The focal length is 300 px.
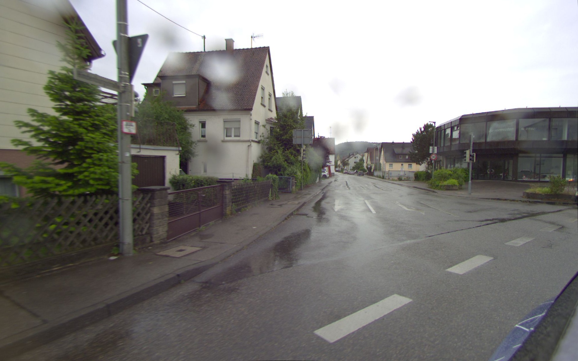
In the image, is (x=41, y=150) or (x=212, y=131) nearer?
(x=41, y=150)

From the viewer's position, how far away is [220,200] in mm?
9116

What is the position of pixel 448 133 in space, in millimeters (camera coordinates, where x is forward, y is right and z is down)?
(38619, 21061, -5418)

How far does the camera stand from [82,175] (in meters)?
5.02

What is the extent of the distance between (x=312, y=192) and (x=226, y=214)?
10.9 meters

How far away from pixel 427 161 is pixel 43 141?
159 ft

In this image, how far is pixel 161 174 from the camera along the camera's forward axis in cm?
1047

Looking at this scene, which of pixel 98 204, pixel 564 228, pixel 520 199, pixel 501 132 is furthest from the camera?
pixel 501 132

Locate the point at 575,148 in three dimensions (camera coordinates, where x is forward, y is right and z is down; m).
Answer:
(28.51, 27.68, -2.64)

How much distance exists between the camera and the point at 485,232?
7.73m

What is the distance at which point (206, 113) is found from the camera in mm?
21130

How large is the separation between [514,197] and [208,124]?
66.6 ft

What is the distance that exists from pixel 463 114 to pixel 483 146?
420 centimetres

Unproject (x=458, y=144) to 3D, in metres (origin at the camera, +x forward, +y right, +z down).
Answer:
(34.58, 19.99, -3.61)

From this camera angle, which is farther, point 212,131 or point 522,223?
point 212,131

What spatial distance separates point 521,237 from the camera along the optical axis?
7.14m

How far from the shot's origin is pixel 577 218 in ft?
35.1

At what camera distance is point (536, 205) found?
14.7 metres

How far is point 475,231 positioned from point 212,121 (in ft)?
57.4

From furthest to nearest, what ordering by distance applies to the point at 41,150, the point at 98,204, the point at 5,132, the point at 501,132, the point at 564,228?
the point at 501,132, the point at 564,228, the point at 5,132, the point at 41,150, the point at 98,204

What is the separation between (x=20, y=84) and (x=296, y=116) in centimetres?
1913

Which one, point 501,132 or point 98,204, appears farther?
point 501,132

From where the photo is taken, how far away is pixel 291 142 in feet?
76.9
